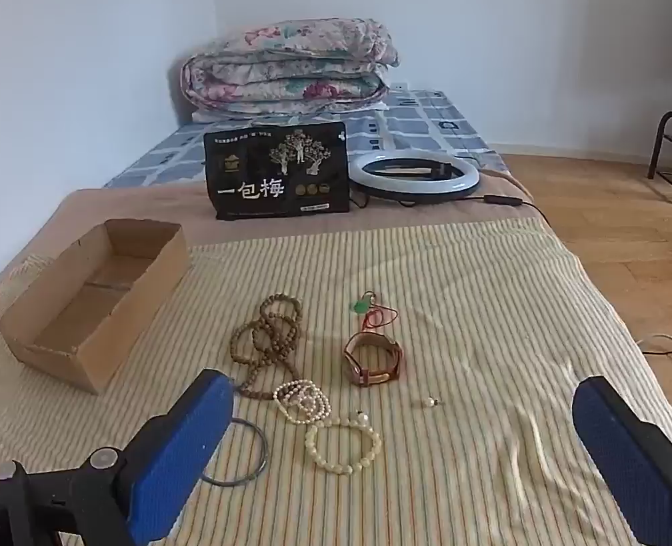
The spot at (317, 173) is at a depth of 2.1 feet.
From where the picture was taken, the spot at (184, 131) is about 4.3 feet away.
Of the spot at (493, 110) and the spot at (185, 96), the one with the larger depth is the spot at (493, 110).
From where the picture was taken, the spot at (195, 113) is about 4.4 feet away.
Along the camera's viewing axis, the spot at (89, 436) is 1.1 feet out.
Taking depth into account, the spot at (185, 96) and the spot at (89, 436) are 4.1 feet apart.
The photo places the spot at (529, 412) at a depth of 1.1 feet.
